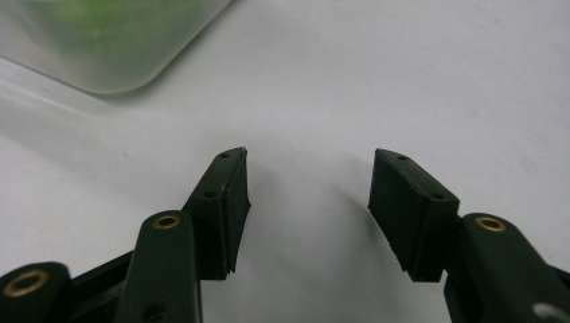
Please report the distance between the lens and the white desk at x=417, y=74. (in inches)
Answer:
Approximately 6.0 in.
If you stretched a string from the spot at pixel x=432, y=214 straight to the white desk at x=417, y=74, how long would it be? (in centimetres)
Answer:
Approximately 11.2 cm.
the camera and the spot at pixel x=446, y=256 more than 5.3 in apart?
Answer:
No.
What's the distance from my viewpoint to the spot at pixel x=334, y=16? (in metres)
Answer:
Approximately 0.173 m.
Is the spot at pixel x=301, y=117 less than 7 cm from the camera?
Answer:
No.
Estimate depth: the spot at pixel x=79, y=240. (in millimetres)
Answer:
Approximately 97 mm.
